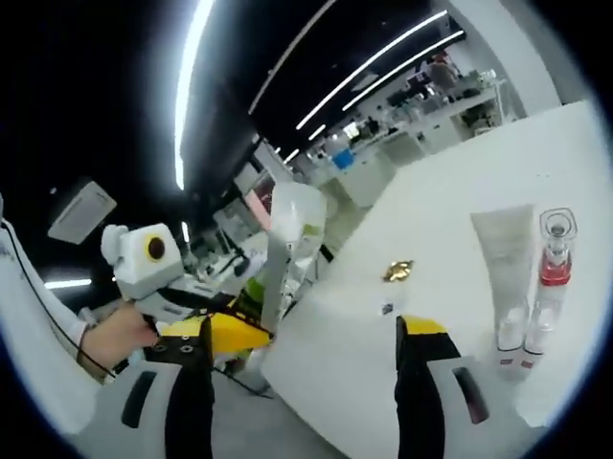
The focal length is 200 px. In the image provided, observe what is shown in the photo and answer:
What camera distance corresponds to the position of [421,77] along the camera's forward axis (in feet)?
9.684

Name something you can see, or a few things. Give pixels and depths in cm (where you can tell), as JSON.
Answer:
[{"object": "white tube", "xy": [506, 273]}, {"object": "red-banded bottle", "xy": [548, 277]}, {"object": "white table", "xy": [450, 191], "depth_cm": 49.6}]

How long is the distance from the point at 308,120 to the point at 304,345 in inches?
204.46

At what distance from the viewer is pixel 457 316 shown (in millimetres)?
218

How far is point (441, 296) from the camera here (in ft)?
0.897

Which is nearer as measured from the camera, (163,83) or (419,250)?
(419,250)

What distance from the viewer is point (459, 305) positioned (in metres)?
0.230

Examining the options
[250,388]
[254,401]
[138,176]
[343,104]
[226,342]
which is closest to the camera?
[226,342]

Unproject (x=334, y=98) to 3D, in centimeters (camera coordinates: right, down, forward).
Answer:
(77.2, -321.6, 411.7)

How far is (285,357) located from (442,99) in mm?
4366

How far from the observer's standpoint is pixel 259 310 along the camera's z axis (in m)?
0.128

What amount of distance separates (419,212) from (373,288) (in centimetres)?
29.5

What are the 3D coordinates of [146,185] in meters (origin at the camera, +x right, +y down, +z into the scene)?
(-2.373, -0.693, 2.349)

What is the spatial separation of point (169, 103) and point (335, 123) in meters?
4.154

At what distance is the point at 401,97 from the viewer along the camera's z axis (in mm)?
3539

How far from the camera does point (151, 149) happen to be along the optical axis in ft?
6.309

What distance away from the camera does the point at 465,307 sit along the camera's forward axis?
0.713ft

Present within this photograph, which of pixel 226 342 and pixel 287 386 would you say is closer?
pixel 226 342
